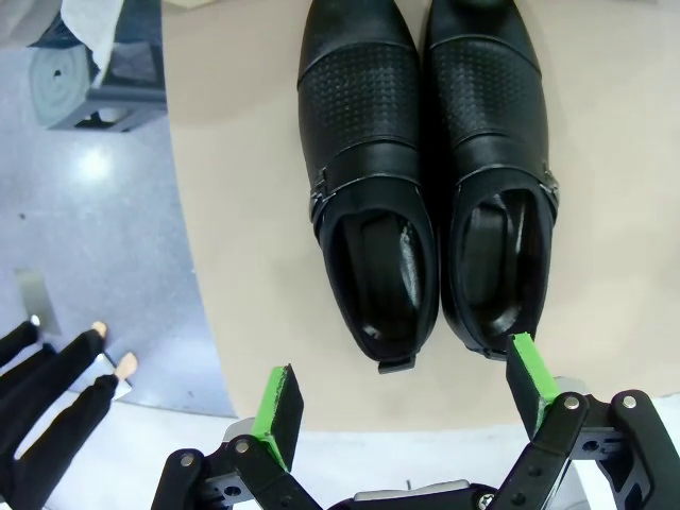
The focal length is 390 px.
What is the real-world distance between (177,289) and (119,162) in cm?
55.4

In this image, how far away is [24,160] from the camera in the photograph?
1.321 m

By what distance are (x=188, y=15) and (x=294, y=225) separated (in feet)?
0.675

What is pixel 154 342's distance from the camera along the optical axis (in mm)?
1555

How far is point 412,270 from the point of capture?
227 millimetres

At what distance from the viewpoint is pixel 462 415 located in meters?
0.361

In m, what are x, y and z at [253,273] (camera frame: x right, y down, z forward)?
(-0.080, 0.010, 0.332)

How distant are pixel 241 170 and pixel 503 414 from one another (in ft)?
1.131

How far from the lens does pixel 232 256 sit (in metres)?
0.328

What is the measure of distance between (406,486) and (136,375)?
1.443 meters

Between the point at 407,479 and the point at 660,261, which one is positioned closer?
the point at 660,261

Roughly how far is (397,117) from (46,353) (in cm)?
237.2

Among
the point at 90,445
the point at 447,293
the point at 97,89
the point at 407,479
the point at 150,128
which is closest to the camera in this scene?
the point at 447,293

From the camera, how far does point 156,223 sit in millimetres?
1336

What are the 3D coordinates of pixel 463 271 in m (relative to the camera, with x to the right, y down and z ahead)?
(0.071, 0.006, 0.221)

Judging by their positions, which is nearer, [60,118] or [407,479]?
[60,118]

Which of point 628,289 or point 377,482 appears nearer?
point 628,289

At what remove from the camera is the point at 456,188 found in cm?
20.9

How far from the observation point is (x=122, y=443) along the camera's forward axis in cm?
184.5

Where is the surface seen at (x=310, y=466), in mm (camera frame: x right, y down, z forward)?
(-165, 1002, 1702)

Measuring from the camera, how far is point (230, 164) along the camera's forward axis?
300mm

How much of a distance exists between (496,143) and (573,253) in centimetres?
16.1

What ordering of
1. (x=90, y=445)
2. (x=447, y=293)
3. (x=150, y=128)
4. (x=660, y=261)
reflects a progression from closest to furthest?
(x=447, y=293) < (x=660, y=261) < (x=150, y=128) < (x=90, y=445)
